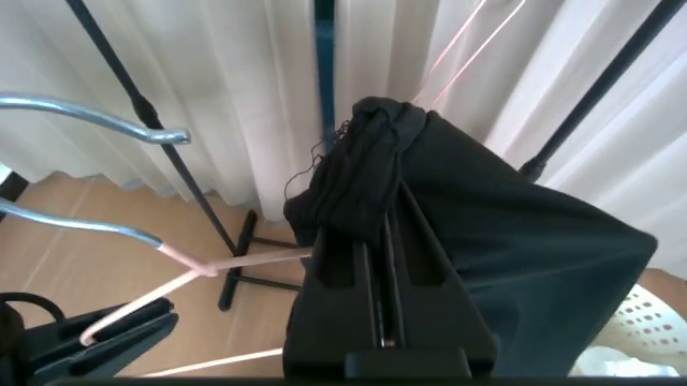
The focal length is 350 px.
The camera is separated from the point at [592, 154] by 84.8 cm.
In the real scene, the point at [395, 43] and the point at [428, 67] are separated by 8.6 cm, point to point.
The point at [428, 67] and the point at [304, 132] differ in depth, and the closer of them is the point at [428, 67].
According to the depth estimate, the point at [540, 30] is 58.6 cm from the camera.
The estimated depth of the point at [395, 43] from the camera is 65.2 cm.
